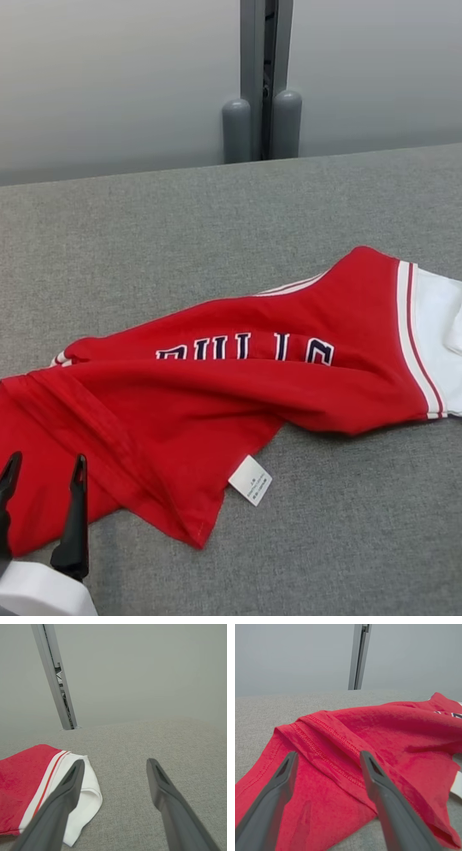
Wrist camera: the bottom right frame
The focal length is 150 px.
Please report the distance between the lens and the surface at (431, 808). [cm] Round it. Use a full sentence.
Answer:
Seen from the camera, the surface at (431, 808) lies at a depth of 14 centimeters.
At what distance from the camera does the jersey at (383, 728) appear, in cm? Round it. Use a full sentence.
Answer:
The jersey at (383, 728) has a depth from the camera of 19 centimeters.
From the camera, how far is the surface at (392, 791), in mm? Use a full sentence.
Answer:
From the viewpoint of this photo, the surface at (392, 791) is 73 millimeters away.
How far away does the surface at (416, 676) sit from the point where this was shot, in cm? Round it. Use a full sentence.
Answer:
The surface at (416, 676) lies at roughly 77 centimeters from the camera.
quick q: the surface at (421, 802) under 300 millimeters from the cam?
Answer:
yep
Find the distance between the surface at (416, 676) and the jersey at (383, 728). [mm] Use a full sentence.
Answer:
The estimated distance from the jersey at (383, 728) to the surface at (416, 676) is 702 millimeters.
